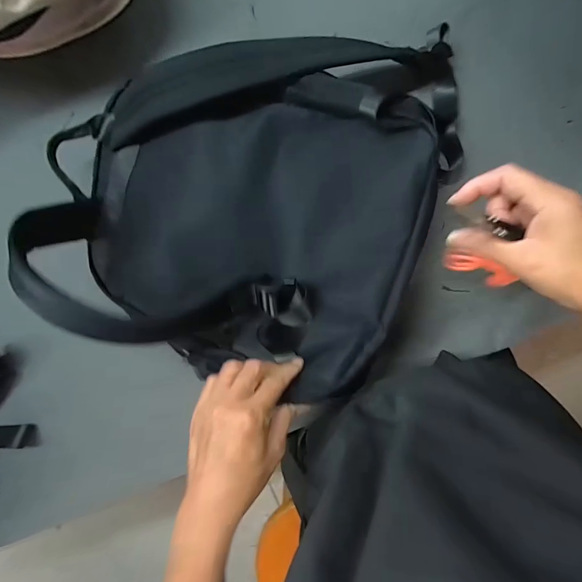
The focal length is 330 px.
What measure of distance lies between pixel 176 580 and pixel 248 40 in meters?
0.512

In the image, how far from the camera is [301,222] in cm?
32.4

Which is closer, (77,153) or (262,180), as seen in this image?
(262,180)

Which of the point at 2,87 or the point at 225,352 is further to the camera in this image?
the point at 2,87

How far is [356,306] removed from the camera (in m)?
0.303

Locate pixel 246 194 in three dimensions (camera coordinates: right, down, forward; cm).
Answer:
(-4.3, -9.8, 33.3)

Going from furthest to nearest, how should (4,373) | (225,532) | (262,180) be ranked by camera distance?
(4,373) → (262,180) → (225,532)

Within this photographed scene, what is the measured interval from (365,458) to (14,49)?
565 millimetres

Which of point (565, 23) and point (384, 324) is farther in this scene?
point (565, 23)

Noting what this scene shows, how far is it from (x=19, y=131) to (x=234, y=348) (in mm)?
558

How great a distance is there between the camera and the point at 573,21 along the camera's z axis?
33.6cm

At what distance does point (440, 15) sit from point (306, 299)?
1.176ft

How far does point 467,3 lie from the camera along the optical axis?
34.8cm

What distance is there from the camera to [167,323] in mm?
363

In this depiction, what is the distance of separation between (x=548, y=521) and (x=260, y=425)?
0.590ft

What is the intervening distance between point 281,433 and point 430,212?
225 mm

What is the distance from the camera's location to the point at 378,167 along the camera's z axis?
29.2 centimetres

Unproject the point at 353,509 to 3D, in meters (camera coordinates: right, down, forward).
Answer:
(0.041, 0.139, 0.220)

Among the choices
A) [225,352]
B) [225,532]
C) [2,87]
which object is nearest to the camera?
[225,532]

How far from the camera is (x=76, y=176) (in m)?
0.392

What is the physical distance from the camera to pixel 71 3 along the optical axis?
1.258 ft

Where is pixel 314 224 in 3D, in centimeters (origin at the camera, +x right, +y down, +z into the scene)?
(2.4, -6.6, 32.0)

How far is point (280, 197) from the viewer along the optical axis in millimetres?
328
